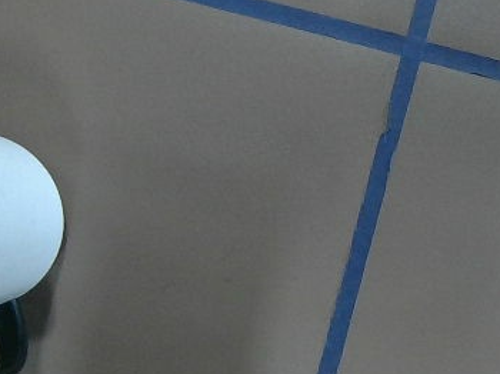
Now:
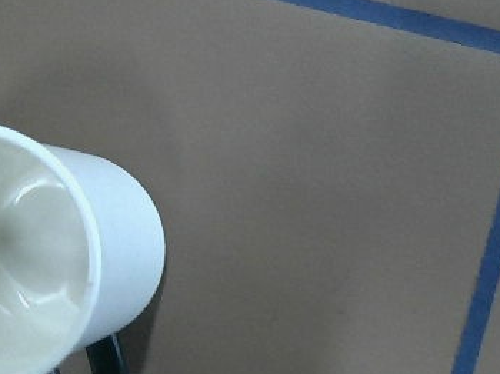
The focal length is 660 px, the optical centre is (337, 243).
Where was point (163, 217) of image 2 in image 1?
[63, 193]
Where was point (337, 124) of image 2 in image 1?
[224, 109]
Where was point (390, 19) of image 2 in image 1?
[272, 14]
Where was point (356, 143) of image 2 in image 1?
[241, 126]
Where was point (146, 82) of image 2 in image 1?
[48, 67]
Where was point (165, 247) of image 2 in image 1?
[64, 220]
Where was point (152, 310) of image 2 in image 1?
[52, 279]
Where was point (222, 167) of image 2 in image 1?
[118, 147]
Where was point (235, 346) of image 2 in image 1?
[130, 311]
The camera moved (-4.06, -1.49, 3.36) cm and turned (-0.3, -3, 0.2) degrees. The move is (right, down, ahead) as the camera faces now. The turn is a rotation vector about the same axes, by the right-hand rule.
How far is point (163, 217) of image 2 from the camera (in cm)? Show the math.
Same point in image 1: (63, 193)
Lens distortion: small
Without the rotation = (63, 193) rotated by (0.3, 3, -0.2) degrees = (102, 191)
Disparity in x = 102 - 163 = -61 px
Pixels from centre = 102 - 337 = -235 px
Depth = (focal length · move right - pixels from centre · move ahead) / disparity = (660 · (-4.06) - (-235) · 3.36) / (-61) = (-2679.6 - (-789.6)) / (-61) = -1890 / (-61) = 31.0 cm
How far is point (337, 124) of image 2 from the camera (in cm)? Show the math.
Same point in image 1: (224, 109)
Lens distortion: small
Without the rotation = (224, 109) rotated by (0.3, 3, -0.2) degrees = (259, 107)
Disparity in x = 259 - 337 = -78 px
Pixels from centre = 259 - 337 = -78 px
Depth = (focal length · move right - pixels from centre · move ahead) / disparity = (660 · (-4.06) - (-78) · 3.36) / (-78) = (-2679.6 - (-262.08)) / (-78) = -2417.52 / (-78) = 31.0 cm
